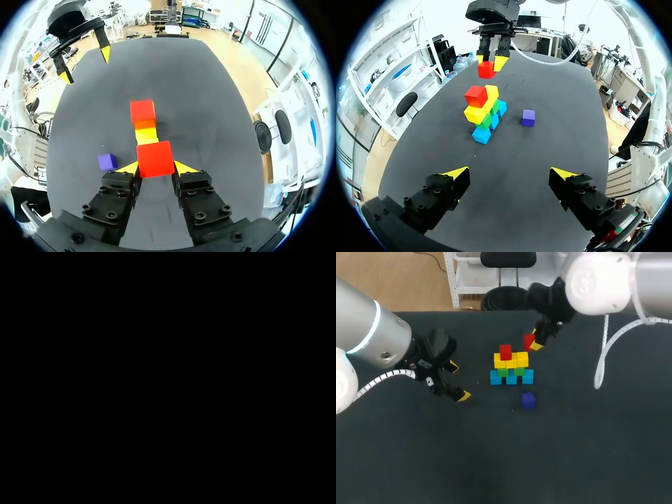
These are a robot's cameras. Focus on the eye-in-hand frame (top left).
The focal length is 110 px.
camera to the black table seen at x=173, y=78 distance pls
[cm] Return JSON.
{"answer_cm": 32.4}
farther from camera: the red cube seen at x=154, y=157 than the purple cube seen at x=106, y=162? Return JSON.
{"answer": false}
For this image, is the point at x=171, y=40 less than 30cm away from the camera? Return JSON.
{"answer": false}
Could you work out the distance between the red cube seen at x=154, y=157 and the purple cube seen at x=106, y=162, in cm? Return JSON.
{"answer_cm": 15.3}
